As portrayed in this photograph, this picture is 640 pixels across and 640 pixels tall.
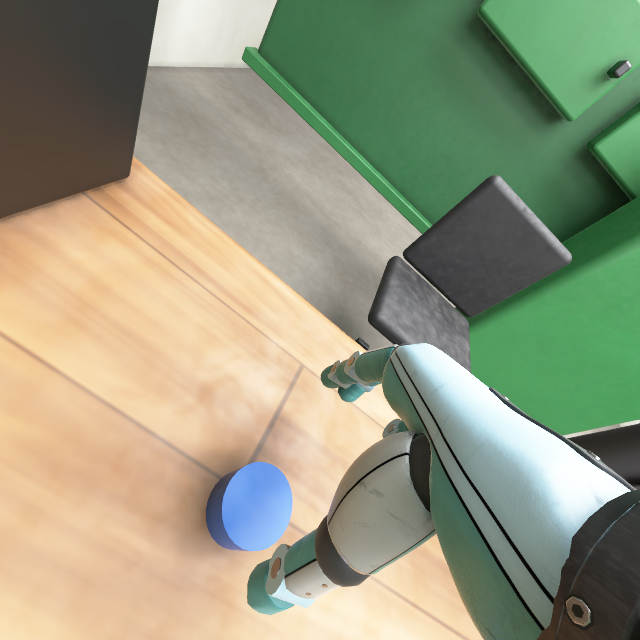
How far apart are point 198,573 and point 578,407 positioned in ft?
7.733

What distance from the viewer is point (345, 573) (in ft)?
0.317

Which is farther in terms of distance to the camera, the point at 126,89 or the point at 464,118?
the point at 464,118

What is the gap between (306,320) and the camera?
32.6 centimetres

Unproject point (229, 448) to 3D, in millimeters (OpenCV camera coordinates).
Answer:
(-65, 93, 215)

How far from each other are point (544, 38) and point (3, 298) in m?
1.934

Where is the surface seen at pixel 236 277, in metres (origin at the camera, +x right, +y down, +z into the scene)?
(-0.084, -0.043, 0.300)

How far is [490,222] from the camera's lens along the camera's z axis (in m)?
1.114

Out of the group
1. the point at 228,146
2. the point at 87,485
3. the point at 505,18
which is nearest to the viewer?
the point at 87,485

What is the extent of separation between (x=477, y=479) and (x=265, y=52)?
2274mm

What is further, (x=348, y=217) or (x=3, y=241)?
(x=348, y=217)

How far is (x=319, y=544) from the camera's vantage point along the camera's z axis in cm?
10.4

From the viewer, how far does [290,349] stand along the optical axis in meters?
0.293

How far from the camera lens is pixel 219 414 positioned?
0.732ft

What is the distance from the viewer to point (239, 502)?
0.175 metres

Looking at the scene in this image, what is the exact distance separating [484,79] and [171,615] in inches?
81.31

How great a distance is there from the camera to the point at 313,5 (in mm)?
1507

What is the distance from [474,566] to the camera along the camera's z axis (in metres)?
0.062

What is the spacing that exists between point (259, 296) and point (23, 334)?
6.85 inches

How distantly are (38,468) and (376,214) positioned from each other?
291.1 centimetres

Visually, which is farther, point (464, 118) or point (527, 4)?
point (464, 118)

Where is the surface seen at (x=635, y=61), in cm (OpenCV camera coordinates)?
(126.9, -104.0, 120.0)

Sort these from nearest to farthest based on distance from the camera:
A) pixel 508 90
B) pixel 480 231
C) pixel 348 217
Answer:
pixel 480 231 → pixel 508 90 → pixel 348 217
